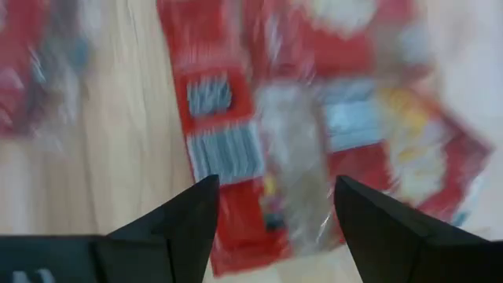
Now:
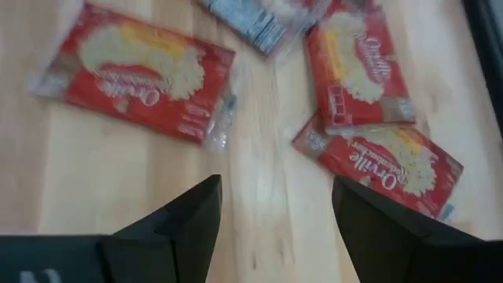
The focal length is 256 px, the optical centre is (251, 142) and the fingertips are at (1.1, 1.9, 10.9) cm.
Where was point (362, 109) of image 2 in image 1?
[332, 49]
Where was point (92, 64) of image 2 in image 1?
out of view
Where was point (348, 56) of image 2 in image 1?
out of view
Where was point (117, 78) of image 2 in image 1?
out of view
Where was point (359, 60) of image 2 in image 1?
out of view
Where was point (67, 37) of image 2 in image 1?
out of view
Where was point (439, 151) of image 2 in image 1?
[454, 127]
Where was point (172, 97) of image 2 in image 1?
out of view
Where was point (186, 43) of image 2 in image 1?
out of view
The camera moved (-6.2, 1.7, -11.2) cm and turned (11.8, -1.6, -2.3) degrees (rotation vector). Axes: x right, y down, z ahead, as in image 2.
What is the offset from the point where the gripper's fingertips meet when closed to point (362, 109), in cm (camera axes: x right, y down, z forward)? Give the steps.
Match in image 1: (332, 49)
Lens distortion: small
Without the rotation = (332, 49) rotated by (-11.8, 1.6, 2.3) degrees = (338, 108)
Shift in x = 338 - 362 = -24 px
Pixels from centre = 338 - 251 = 87 px
Depth = (focal length × move right - pixels from centre × move ahead) / shift = (256 × (-6.2) - 87 × (-11.2)) / (-24) = (-1587.2 - (-974.4)) / (-24) = -612.8 / (-24) = 25.5 cm
Right of the camera = (x - centre x) × depth / focal length = (362 - 251) × 25.5 / 256 = 11.1 cm
Down from the camera = (y - centre y) × depth / focal length = (109 - 142) × 25.5 / 256 = -3.3 cm
Offset = (right, down, depth) - fingertips = (11.1, -3.3, 25.5) - (1.1, 1.9, 10.9) = (10.0, -5.2, 14.6) cm
Between the fingers? no
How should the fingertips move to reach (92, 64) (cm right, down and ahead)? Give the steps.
Match in image 1: out of view, so can't triangulate
Estimated depth ≈ 24.2 cm
Right of the camera ≈ -15.2 cm
Down from the camera ≈ -7.5 cm
Offset = (right, down, depth) - fingertips = (-15.2, -7.5, 24.2) - (1.1, 1.9, 10.9) = (-16.3, -9.4, 13.3) cm
Between the fingers? no
